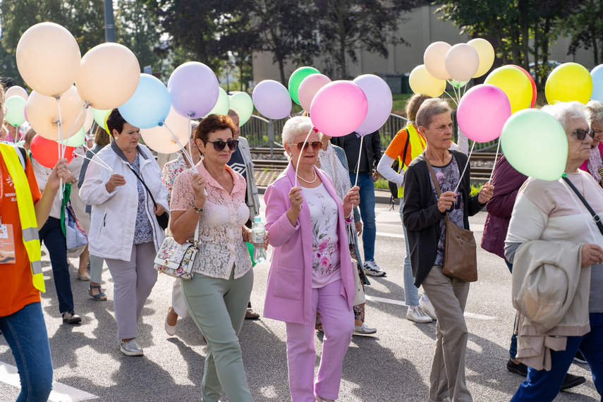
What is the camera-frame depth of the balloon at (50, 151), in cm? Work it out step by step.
Opposite edges: (30, 145), (72, 160)
Actual size parallel to the image plane ≈ 37.2 cm
Size in pixels = √((72 − 30)² + (160 − 145)²) = 45 px
Focal length ≈ 650 px
Depth = focal length × actual size ÷ size in pixels = 650 × 37.2 ÷ 45 = 537.3 cm
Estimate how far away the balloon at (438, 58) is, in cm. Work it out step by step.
Opposite edges: (440, 41), (440, 79)
Actual size parallel to the image plane ≈ 37.4 cm
Size in pixels = 79 − 41 = 38 px
Depth = focal length × actual size ÷ size in pixels = 650 × 37.4 ÷ 38 = 639.7 cm
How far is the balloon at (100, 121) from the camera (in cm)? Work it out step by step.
Opposite edges: (109, 109), (109, 134)
Actual size parallel to the image plane ≈ 22.5 cm
Size in pixels = 134 − 109 = 25 px
Depth = focal length × actual size ÷ size in pixels = 650 × 22.5 ÷ 25 = 585.0 cm
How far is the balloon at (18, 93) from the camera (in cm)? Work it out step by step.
Opposite edges: (4, 94), (28, 94)
Actual size parallel to the image plane ≈ 31.5 cm
Size in pixels = 28 − 4 = 24 px
Depth = focal length × actual size ÷ size in pixels = 650 × 31.5 ÷ 24 = 853.1 cm
